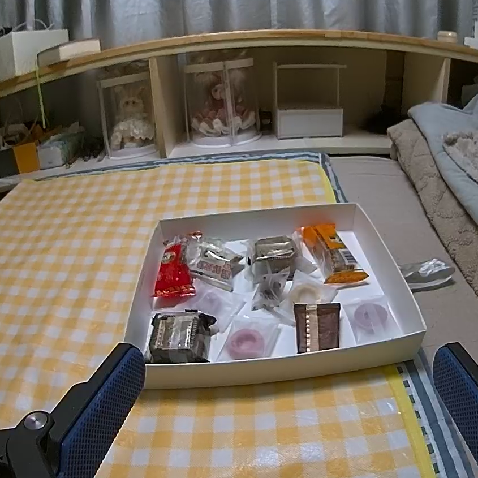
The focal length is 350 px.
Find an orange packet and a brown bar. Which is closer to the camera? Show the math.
Orange packet: pixel (334, 253), depth: about 45.2 cm
Brown bar: pixel (318, 327), depth: about 37.1 cm
Depths: 37.1 < 45.2
Closer to the camera: brown bar
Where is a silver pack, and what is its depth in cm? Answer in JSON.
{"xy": [179, 338], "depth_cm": 33.6}
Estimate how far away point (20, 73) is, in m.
0.578
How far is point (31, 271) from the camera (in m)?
0.447
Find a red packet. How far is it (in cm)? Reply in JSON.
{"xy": [174, 267], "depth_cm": 43.3}
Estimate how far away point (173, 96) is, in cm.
75.8
